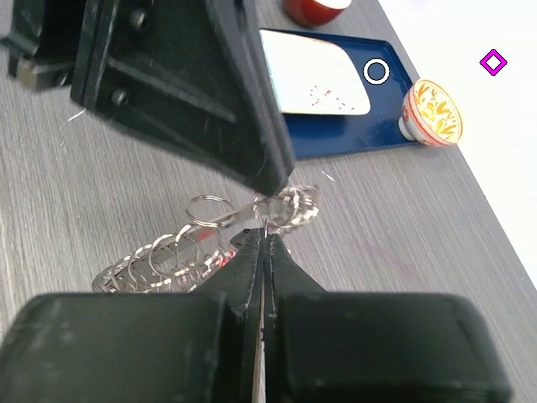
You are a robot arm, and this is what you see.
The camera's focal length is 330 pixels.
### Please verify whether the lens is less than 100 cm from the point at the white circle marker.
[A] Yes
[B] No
[A] Yes

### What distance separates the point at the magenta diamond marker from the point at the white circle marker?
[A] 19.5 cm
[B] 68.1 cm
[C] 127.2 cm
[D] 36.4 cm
[A] 19.5 cm

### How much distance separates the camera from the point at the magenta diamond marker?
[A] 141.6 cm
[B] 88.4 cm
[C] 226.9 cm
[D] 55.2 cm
[D] 55.2 cm

